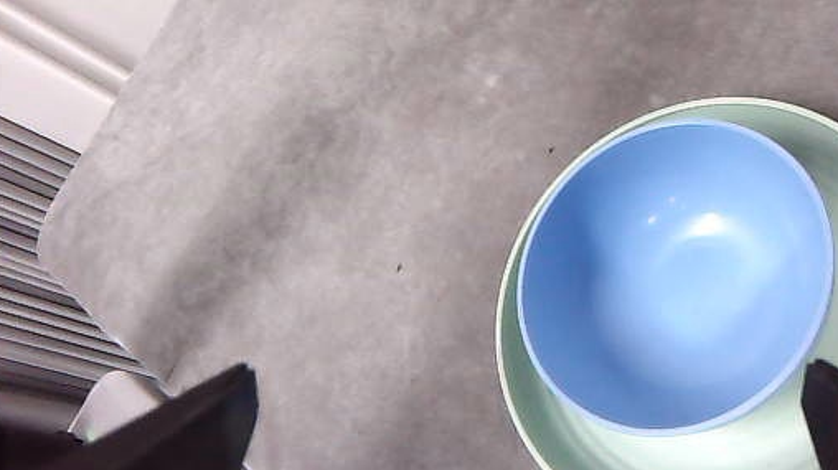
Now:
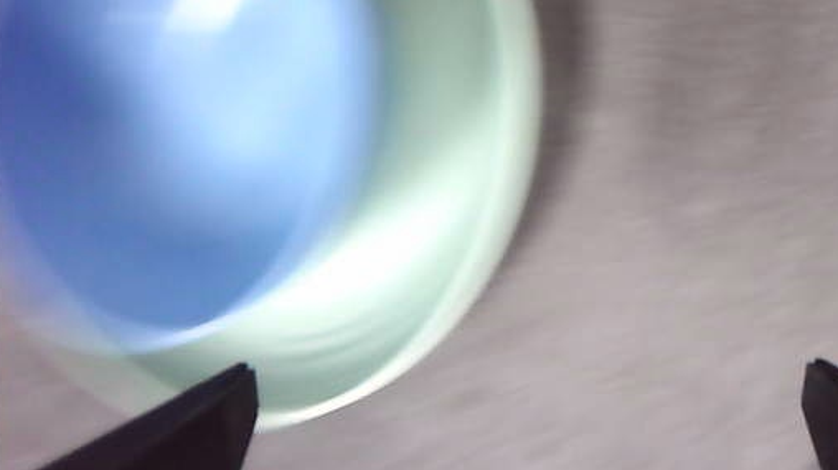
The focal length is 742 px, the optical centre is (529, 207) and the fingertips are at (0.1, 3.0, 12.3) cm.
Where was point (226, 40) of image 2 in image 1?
[704, 255]
